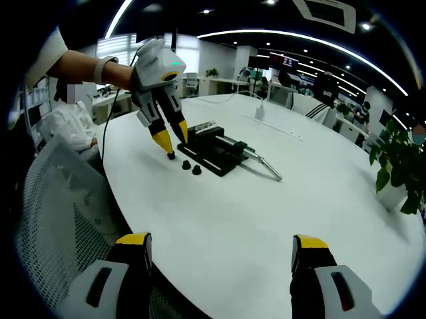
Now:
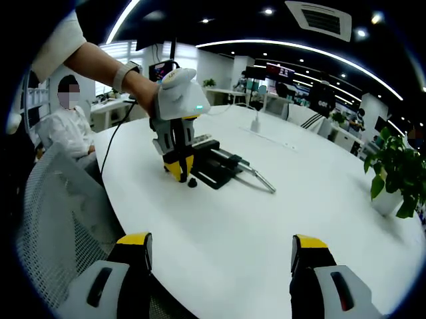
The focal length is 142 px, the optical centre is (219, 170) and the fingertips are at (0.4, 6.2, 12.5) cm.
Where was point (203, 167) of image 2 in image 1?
[207, 154]
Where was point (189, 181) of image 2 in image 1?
[193, 169]
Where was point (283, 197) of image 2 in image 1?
[288, 186]
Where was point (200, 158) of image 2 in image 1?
[204, 145]
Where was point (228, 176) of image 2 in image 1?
[233, 163]
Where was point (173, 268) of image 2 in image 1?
[176, 259]
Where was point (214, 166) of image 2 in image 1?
[219, 153]
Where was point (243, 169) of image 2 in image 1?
[249, 155]
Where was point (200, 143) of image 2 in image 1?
[204, 130]
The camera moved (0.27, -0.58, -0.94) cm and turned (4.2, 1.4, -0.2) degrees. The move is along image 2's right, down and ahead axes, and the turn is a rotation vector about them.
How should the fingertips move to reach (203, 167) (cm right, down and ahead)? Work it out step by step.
Match in image 1: (207, 154)
Lens distortion: small
Corrected for the turn = (207, 154) rotated by (-4.2, -1.4, 0.2) degrees = (204, 164)
Parallax in y = 164 − 167 = -3 px, too small to triangulate
Depth by eye ≈ 31.6 cm
Right of the camera = (x − centre x) × depth / focal length = (203 − 219) × 31.6 / 142 = -3.6 cm
Down from the camera = (y − centre y) × depth / focal length = (167 − 170) × 31.6 / 142 = -0.7 cm
Offset = (right, down, depth) − fingertips = (-3.6, -0.7, 31.6) − (0.4, 6.2, 12.5) = (-4.0, -6.9, 19.1) cm
If I closed now, would that point be between the fingertips? no
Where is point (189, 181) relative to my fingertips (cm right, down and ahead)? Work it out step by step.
Match in image 1: (193, 169)
Lens distortion: small
Corrected for the turn = (193, 169) rotated by (-4.2, -1.4, 0.2) degrees = (189, 179)
Parallax in y = 179 − 181 = -2 px, too small to triangulate
Depth by eye ≈ 27.5 cm
Right of the camera ≈ -5.9 cm
Down from the camera ≈ 2.3 cm
Offset = (right, down, depth) − fingertips = (-5.9, 2.3, 27.5) − (0.4, 6.2, 12.5) = (-6.3, -3.9, 15.0) cm
If I closed now, would that point be between the fingertips? no
